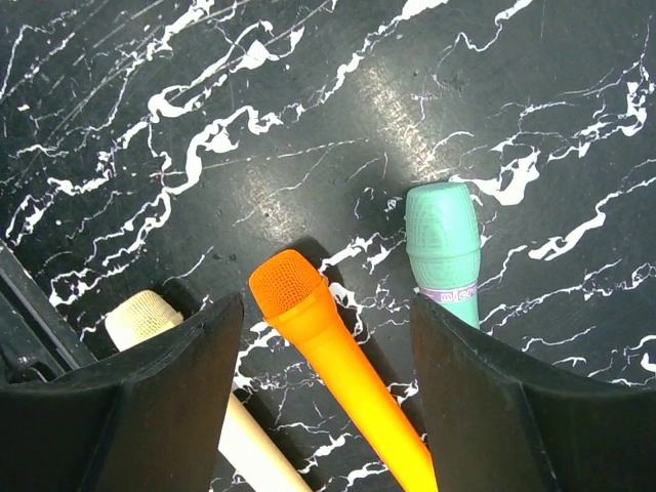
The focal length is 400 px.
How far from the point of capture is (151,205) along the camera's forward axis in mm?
299

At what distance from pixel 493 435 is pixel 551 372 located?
0.68 inches

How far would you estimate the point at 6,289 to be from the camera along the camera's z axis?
33.9 centimetres

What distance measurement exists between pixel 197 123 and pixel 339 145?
10.2 cm

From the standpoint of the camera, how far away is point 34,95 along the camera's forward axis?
29.2 cm

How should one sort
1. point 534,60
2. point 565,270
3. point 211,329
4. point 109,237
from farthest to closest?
point 109,237, point 565,270, point 534,60, point 211,329

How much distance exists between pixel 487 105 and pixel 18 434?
27.3 centimetres

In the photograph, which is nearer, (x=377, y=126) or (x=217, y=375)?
(x=217, y=375)

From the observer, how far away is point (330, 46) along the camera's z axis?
25.8 centimetres

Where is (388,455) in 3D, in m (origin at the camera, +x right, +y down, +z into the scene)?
(0.043, 0.147, 0.286)

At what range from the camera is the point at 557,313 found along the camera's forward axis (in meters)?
0.277

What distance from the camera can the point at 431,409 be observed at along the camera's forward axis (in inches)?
4.68

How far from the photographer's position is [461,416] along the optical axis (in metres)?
0.092

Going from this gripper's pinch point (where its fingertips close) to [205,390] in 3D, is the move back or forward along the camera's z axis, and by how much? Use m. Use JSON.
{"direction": "back", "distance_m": 0.043}

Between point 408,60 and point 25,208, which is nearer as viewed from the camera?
point 408,60

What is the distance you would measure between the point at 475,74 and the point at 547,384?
9.16 inches

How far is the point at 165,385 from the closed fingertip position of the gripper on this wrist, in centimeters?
7.6

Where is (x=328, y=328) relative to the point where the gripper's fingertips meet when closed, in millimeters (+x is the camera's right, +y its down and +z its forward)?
(1, 31, 112)

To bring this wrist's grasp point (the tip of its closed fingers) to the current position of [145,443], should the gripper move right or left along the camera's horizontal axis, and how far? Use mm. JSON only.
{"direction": "left", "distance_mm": 32}

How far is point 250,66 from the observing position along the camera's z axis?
26.7cm

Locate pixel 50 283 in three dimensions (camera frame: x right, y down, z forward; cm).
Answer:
(-22.8, 2.7, 32.6)

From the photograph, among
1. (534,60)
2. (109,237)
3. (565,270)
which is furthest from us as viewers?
(109,237)

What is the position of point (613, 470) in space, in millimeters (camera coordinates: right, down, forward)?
(35, 27, 48)

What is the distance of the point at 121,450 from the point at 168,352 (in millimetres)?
28

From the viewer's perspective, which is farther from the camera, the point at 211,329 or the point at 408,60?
the point at 408,60

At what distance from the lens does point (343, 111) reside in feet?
0.873

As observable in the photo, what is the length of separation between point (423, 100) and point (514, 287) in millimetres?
141
